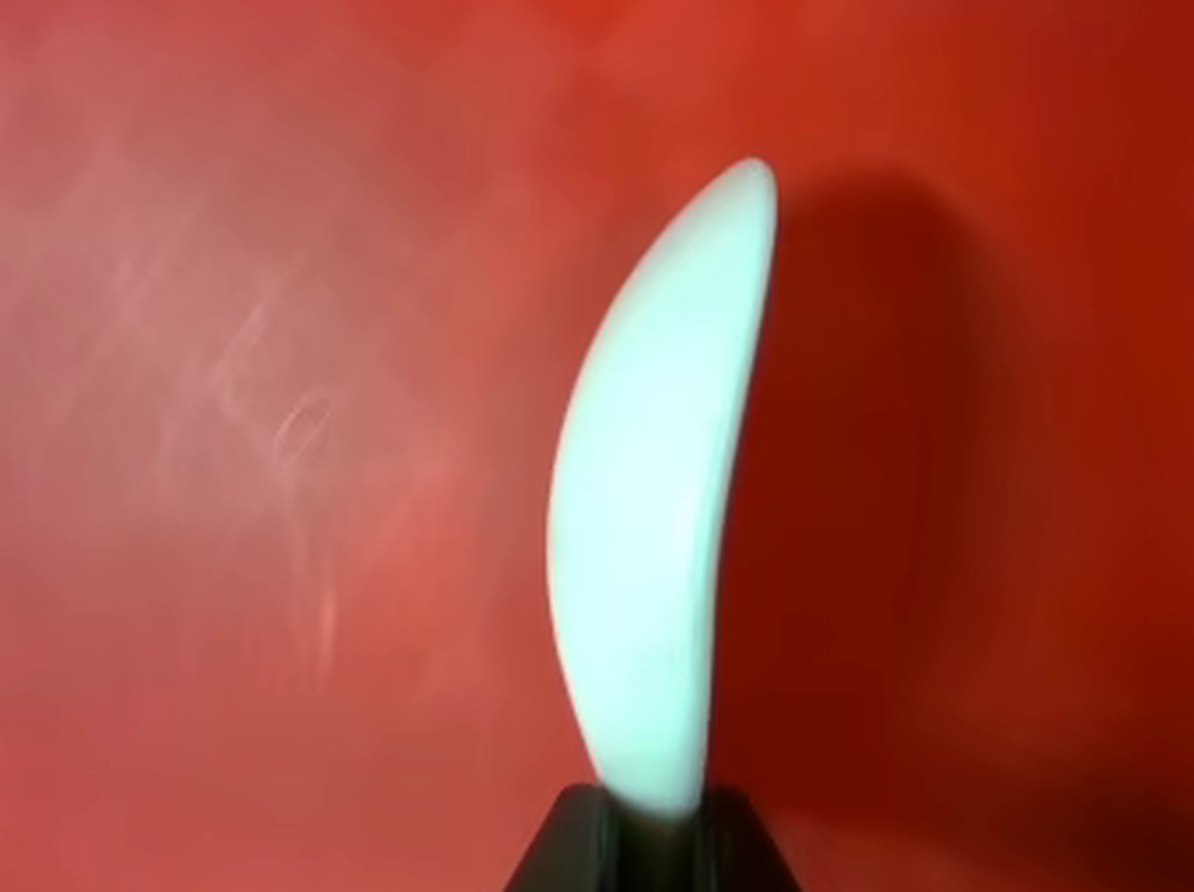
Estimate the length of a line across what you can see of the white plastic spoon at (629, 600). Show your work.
Real size ≈ 1.4 cm
Endpoints: (553, 591), (713, 611)
Size in the image = √((713 - 553)² + (611 - 591)²) = 161 px
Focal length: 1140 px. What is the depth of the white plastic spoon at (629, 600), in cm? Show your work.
Depth = focal length × real size / size in the image = 1140 × 1.4 / 161 = 9.9 cm
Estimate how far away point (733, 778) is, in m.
0.110
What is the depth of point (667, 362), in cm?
9.4
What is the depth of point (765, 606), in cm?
10.8
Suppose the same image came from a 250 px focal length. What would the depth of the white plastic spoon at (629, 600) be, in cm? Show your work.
Depth = focal length × real size / size in the image = 250 × 1.4 / 161 = 2.2 cm
